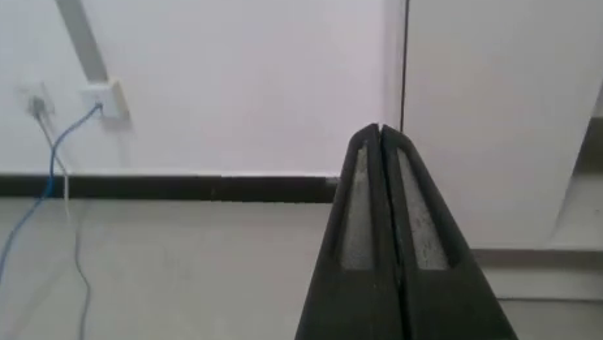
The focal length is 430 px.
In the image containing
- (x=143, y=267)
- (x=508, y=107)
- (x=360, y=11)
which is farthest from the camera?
(x=143, y=267)

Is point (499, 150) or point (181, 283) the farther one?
point (181, 283)

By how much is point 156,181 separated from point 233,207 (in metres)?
0.155

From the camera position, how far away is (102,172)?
2.833 feet

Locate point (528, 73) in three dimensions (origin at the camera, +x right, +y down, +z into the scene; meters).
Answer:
(0.236, -0.101, 0.420)

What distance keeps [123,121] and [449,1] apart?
2.023 ft

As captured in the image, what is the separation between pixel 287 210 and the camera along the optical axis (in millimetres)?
821

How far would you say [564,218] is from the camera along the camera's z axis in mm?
599

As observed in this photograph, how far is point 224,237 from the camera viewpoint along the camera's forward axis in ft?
2.600

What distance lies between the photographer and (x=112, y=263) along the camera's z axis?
778 millimetres

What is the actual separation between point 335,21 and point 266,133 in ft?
0.768

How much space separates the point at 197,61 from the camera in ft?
2.327

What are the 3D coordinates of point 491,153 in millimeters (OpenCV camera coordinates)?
(223, -20, 482)

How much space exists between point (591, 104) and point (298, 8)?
0.420 metres

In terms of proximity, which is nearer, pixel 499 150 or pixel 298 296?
pixel 499 150

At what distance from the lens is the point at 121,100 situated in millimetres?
763

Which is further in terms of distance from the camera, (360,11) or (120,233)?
(120,233)

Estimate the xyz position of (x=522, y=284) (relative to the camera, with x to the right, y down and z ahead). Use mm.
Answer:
(355, 185, 657)

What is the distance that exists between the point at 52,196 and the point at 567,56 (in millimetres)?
934

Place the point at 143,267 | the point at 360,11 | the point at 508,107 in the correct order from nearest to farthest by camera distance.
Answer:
1. the point at 508,107
2. the point at 360,11
3. the point at 143,267

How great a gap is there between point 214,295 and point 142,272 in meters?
0.140

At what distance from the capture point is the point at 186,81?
731 mm

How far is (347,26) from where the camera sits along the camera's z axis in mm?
642
